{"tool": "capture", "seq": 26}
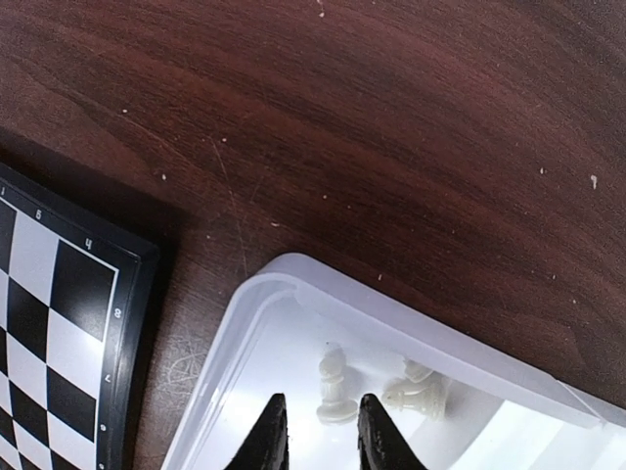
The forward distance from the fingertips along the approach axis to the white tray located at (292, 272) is 0.3 inches.
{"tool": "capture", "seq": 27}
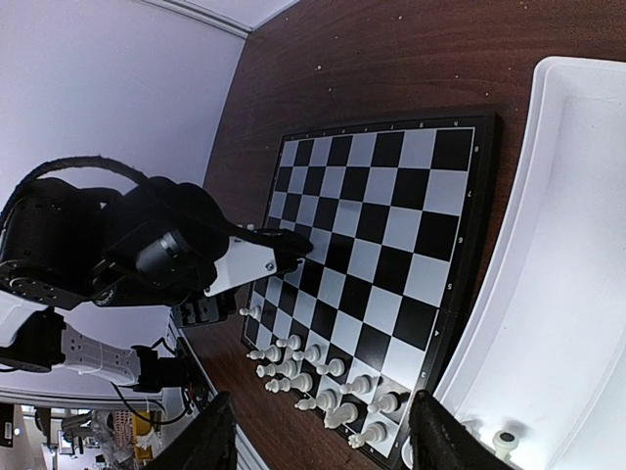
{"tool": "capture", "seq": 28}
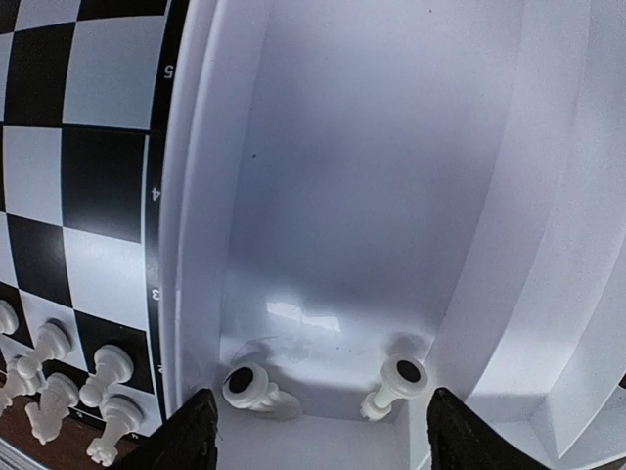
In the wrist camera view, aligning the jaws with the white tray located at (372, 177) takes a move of 0.5 inches to the right and 2.5 inches up.
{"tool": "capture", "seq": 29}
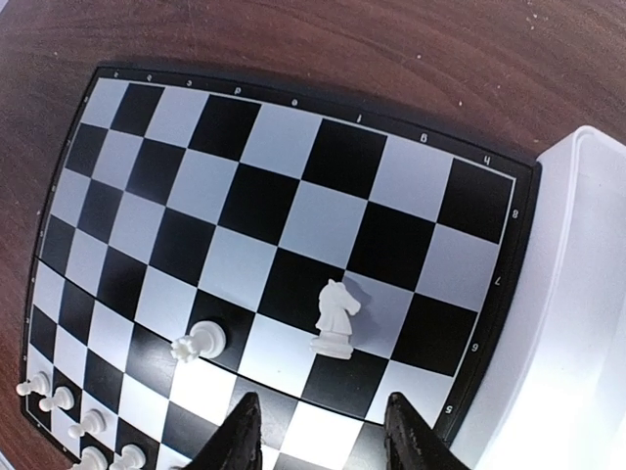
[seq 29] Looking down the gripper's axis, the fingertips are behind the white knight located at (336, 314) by 1.9 inches.
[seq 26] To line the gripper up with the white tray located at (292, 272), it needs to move 0.3 inches to the left.
